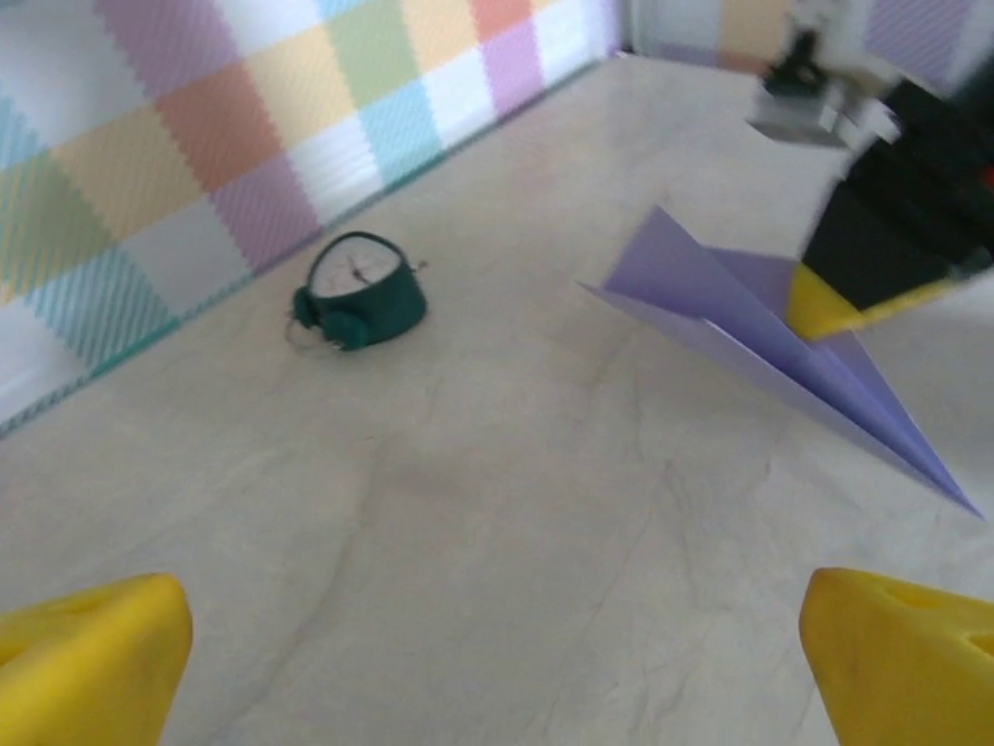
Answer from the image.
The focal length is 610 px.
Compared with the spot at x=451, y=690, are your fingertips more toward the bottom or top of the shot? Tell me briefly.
The fingertips are nearer the top of the shot than the spot at x=451, y=690.

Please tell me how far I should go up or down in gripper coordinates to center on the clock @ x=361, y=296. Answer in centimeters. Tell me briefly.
You'd move 7.2 centimeters down.

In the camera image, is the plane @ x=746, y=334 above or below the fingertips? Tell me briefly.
In the camera image, the plane @ x=746, y=334 is above the fingertips.

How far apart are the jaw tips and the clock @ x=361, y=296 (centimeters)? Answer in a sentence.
The gap from the gripper tips to the clock @ x=361, y=296 is around 38.0 centimeters.

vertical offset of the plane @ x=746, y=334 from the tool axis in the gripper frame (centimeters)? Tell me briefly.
Move the gripper 3.4 centimeters down.

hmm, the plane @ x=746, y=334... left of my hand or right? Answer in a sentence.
To grasp the plane @ x=746, y=334, the jaws have to slide right.

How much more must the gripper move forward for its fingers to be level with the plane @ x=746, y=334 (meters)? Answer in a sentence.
Measured along the approach axis, the fingertips are short of the plane @ x=746, y=334 by 0.192 meters.

